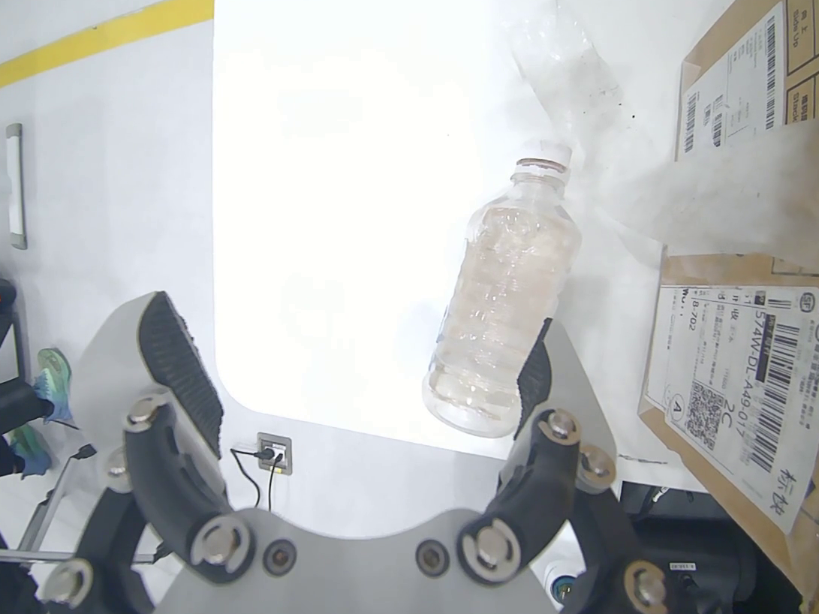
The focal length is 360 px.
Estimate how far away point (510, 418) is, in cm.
21.6
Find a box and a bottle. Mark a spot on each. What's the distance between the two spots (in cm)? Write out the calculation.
Box: pixel (748, 343), depth: about 13.6 cm
Bottle: pixel (521, 239), depth: about 19.9 cm
Difference across the image: about 8.7 cm
Depth difference = 19.9 - 13.6 = 6.3 cm
Distance = sqrt(difference across the image^2 + depth difference^2) = sqrt(8.7^2 + 6.3^2) = 10.7 cm
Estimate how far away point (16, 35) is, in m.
1.25
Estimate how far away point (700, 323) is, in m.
0.18
